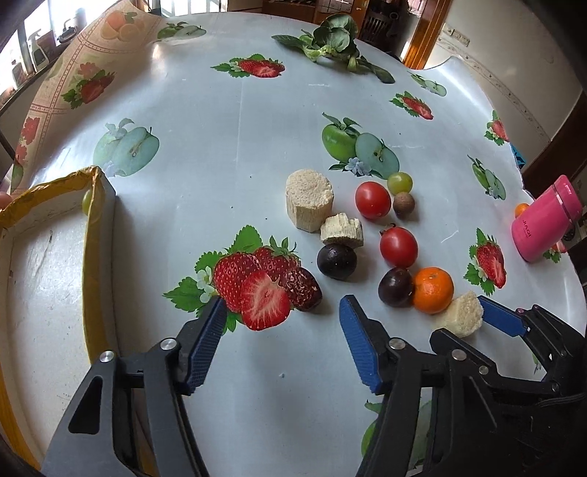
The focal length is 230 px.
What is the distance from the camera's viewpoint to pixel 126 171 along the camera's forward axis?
0.568 feet

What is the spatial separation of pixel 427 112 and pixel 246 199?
0.34 metres

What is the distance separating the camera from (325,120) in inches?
8.49

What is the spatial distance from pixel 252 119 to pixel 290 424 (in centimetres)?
25.7

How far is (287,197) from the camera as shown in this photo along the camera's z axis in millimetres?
156

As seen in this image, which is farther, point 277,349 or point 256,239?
point 256,239

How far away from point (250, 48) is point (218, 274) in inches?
12.56

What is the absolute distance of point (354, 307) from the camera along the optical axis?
0.10m

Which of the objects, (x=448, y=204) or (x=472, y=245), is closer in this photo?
(x=472, y=245)

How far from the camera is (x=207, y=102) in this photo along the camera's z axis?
0.659ft

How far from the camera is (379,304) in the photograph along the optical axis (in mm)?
149

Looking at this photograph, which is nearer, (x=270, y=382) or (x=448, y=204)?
(x=270, y=382)

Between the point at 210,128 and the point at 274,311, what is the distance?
0.18 meters

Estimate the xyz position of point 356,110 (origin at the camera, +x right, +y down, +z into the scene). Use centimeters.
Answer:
(9.1, -16.1, 23.4)

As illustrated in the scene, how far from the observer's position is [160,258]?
0.15 metres

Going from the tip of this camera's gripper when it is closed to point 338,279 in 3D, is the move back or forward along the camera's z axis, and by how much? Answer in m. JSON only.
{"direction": "forward", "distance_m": 0.020}

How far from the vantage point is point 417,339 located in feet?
0.45

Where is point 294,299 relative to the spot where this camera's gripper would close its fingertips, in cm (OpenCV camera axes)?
(0.7, 0.1, 0.7)

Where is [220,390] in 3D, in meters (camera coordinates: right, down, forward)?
(-0.038, 0.092, 0.114)

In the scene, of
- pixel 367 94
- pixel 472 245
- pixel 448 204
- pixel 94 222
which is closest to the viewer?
pixel 94 222

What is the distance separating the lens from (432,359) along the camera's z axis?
0.07 m

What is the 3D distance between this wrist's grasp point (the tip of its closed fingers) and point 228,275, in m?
0.04

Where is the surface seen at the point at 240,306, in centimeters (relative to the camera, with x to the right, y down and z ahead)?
(-2.7, 4.2, 14.1)

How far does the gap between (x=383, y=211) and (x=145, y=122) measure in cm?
25.3

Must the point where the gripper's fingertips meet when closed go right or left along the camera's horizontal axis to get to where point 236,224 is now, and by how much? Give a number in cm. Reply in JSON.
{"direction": "left", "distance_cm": 3.4}

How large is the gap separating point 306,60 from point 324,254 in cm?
30.1

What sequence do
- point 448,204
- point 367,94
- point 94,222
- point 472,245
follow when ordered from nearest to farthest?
point 94,222 < point 472,245 < point 448,204 < point 367,94
